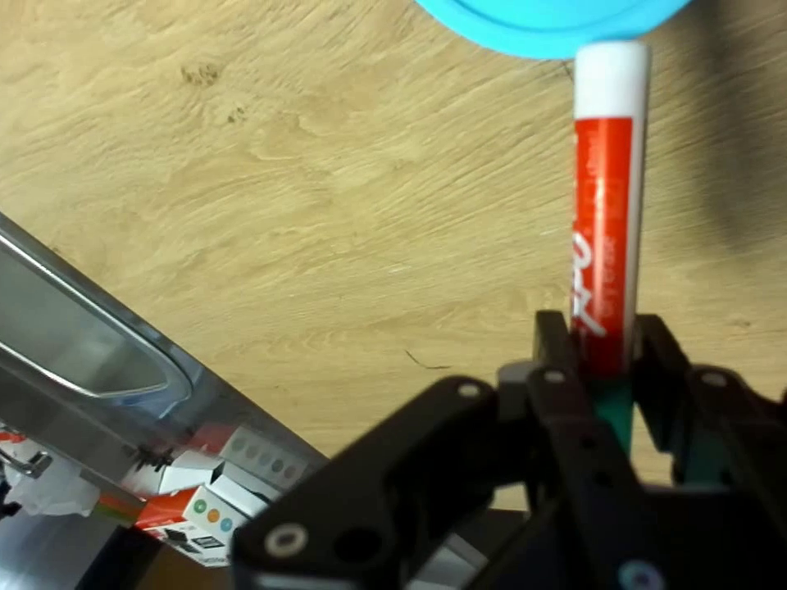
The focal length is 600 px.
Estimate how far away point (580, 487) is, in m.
0.09
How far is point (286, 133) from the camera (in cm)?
33.0
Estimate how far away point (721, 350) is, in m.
0.35
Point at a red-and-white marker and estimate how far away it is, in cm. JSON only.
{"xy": [610, 74], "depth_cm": 13.4}
